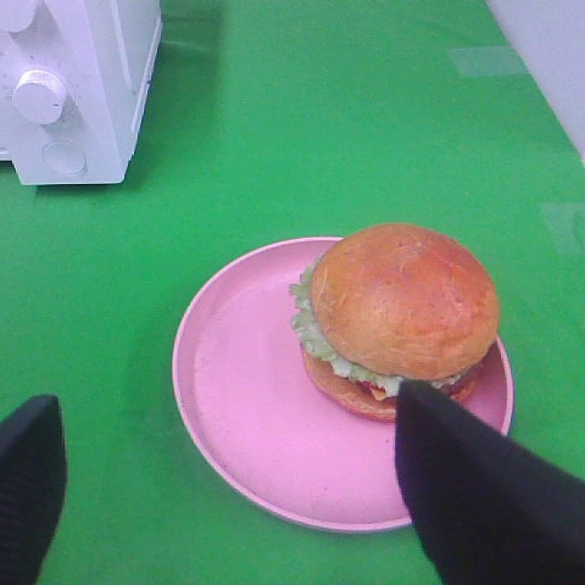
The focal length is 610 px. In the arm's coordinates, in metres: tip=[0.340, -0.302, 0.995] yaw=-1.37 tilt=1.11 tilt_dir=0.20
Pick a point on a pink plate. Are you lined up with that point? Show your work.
Pink plate: at (245, 390)
Spot straight below the gripper: below the image
Gap right in the image: about 0.023 m
Gap up in the image: about 0.158 m
Image right, in the arm's axes = (cos(yaw), sin(yaw)) = (cos(-1.37), sin(-1.37)) = (0.199, -0.980)
Image up, in the arm's axes = (-sin(yaw), cos(yaw)) = (0.980, 0.199)
Move = gap right * image right + gap up * image up = 0.023 * (0.199, -0.980) + 0.158 * (0.980, 0.199) = (0.159, 0.009) m
New position = tip + move = (0.340, -0.302) + (0.159, 0.009) = (0.499, -0.293) m
Length of the move = sqrt(0.159^2 + 0.009^2) = 0.159 m
Lined up (within 0.02 m)? 0.159 >= 0.02, so no
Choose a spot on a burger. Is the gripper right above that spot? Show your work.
Burger: at (400, 312)
Spot straight below the gripper: below the image
Gap right in the image: about 0.102 m
Gap up in the image: about 0.148 m
Image right, in the arm's axes = (cos(yaw), sin(yaw)) = (cos(-1.37), sin(-1.37)) = (0.199, -0.980)
Image up, in the arm's axes = (-sin(yaw), cos(yaw)) = (0.980, 0.199)
Move = gap right * image right + gap up * image up = 0.102 * (0.199, -0.980) + 0.148 * (0.980, 0.199) = (0.165, -0.071) m
New position = tip + move = (0.340, -0.302) + (0.165, -0.071) = (0.505, -0.373) m
Length of the move = sqrt(0.165^2 + (-0.071)^2) = 0.180 m
Lined up (within 0.02 m)? 0.180 >= 0.02, so no
